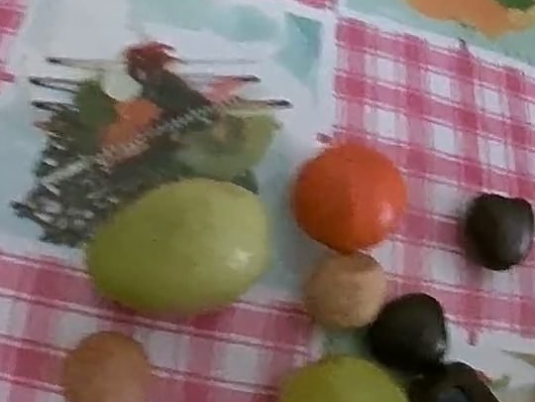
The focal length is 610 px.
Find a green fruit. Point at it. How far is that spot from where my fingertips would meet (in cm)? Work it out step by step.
Where the fingertips would meet: at (176, 360), depth ≈ 13.1 cm
Green fruit: at (185, 248), depth ≈ 16.4 cm
Forward = object depth − fingertip depth = 16.4 − 13.1 = 3.3 cm
Right of the fingertips ≈ 0.3 cm
Down from the fingertips ≈ -2.2 cm
Total distance = √(forward² + right² + down²) = √(3.3² + 0.3² + (-2.2)²) = 4.0 cm
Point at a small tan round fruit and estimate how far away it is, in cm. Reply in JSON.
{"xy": [103, 369], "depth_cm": 16.1}
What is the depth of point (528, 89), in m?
0.241
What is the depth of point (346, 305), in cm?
17.8
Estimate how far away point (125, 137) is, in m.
0.211
